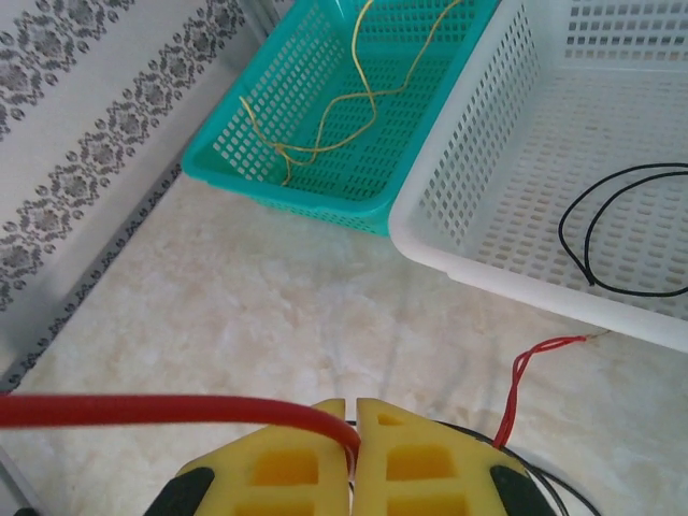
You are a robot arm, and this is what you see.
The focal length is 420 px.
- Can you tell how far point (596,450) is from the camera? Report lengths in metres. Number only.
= 0.295
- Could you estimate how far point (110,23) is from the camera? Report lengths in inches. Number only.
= 22.0
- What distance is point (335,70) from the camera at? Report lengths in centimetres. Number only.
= 59.3
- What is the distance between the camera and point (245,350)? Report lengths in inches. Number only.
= 17.2
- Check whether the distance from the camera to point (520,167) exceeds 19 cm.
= Yes
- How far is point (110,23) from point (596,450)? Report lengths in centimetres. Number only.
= 71.9
